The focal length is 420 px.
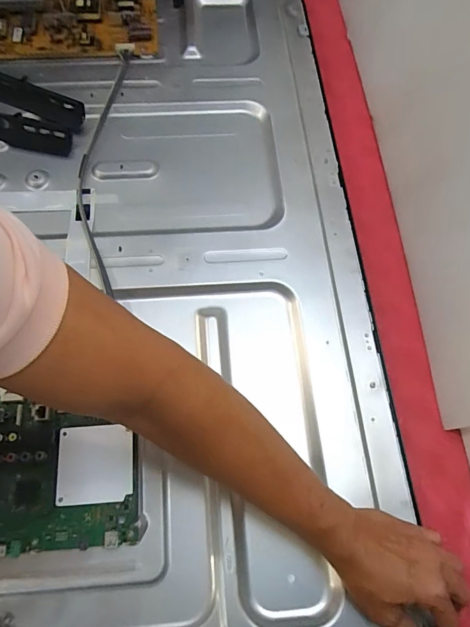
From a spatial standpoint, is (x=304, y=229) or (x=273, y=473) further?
(x=304, y=229)

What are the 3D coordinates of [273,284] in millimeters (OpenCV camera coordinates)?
(46, -35, 511)

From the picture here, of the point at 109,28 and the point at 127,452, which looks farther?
the point at 109,28

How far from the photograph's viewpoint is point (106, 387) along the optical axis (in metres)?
0.252

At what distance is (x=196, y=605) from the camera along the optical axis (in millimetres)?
379

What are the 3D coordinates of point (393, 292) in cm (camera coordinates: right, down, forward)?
(20.4, -2.7, 55.2)

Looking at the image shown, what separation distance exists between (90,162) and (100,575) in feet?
1.606

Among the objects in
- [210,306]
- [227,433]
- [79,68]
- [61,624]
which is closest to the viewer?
[227,433]

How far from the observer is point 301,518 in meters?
0.335

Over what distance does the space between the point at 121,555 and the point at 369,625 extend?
239 mm

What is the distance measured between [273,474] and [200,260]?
0.921 feet

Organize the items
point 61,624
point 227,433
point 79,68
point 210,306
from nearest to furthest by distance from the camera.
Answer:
point 227,433
point 61,624
point 210,306
point 79,68

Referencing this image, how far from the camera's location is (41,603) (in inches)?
14.60

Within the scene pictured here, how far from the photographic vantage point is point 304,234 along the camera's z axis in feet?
1.763

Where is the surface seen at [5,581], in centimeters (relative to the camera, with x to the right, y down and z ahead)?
(-21.5, 25.2, 37.3)

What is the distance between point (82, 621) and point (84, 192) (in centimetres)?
48.0

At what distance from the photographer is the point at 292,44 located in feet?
2.233

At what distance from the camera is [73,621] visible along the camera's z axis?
1.206ft

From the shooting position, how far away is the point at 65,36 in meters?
0.625

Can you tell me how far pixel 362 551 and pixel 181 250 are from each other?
0.368 metres

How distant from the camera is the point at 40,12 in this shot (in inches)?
24.50

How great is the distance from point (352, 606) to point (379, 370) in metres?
0.236
